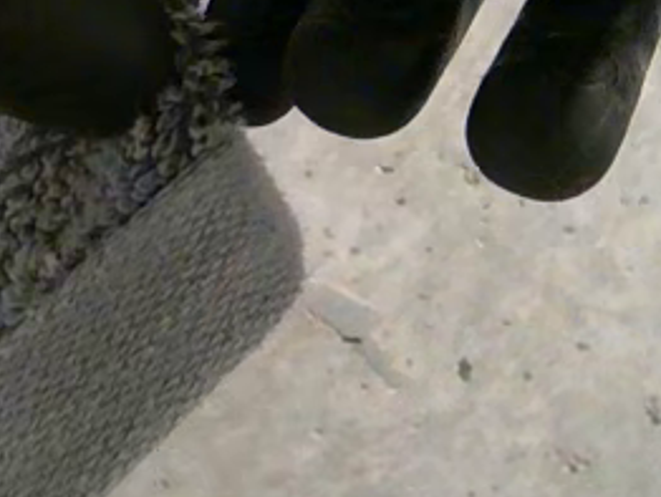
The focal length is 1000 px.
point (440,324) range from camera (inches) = 22
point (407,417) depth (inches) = 21
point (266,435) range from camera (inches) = 21
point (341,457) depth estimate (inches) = 21
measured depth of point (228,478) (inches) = 20
